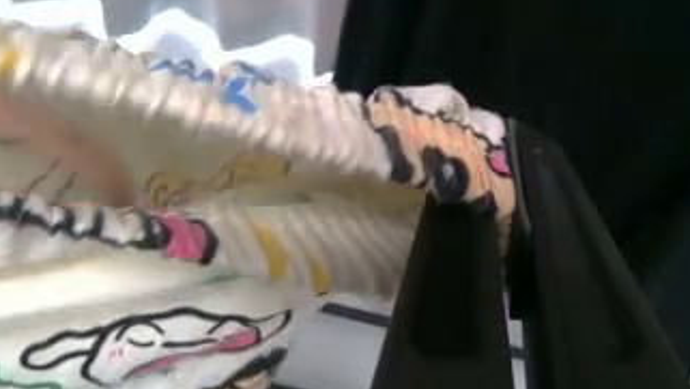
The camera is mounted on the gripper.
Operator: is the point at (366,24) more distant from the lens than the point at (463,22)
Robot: yes
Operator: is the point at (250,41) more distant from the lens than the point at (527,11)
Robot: yes
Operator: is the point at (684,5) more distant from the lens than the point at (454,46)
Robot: no
